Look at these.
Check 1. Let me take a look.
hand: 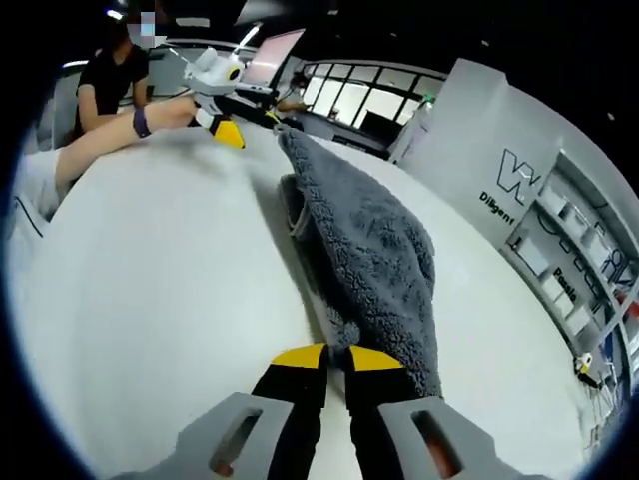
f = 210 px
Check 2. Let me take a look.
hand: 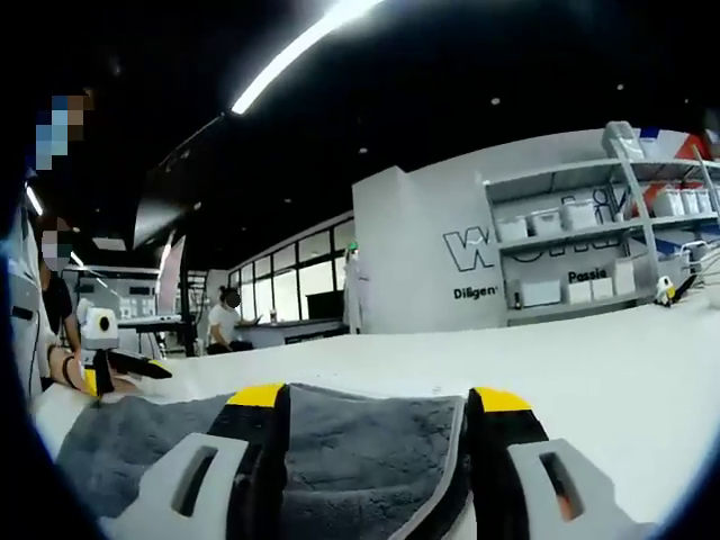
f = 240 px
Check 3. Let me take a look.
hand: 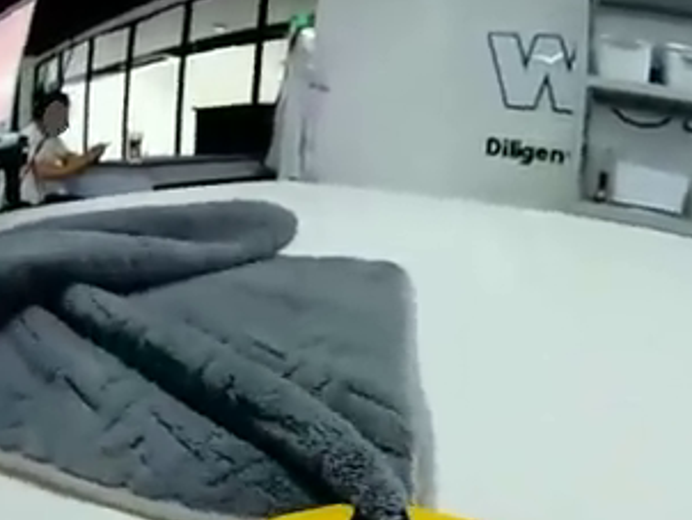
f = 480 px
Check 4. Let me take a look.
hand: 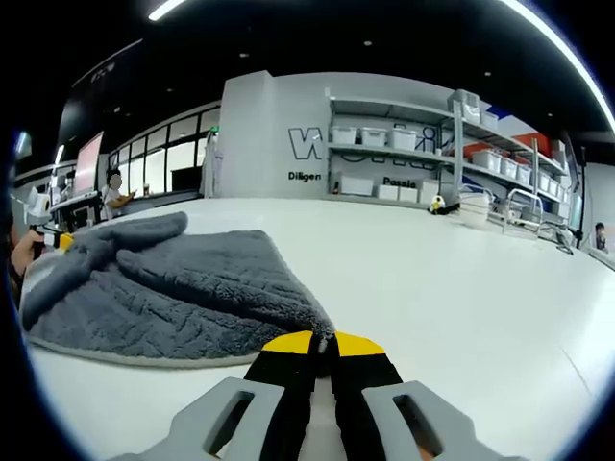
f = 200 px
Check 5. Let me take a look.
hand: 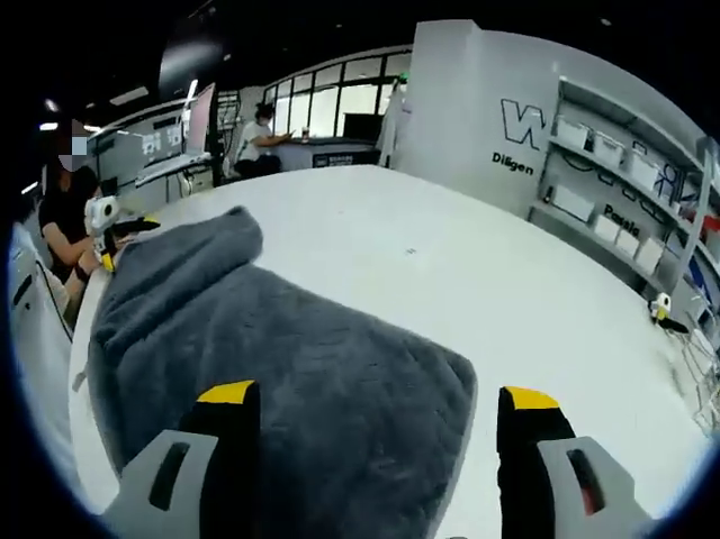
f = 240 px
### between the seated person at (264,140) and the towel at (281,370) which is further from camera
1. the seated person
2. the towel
1.

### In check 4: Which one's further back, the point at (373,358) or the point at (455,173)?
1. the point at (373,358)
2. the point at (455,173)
2.

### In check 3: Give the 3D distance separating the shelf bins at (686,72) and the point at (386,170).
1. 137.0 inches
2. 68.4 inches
2.

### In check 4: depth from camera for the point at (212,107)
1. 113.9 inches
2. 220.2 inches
1.

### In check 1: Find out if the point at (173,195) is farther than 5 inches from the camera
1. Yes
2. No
1.

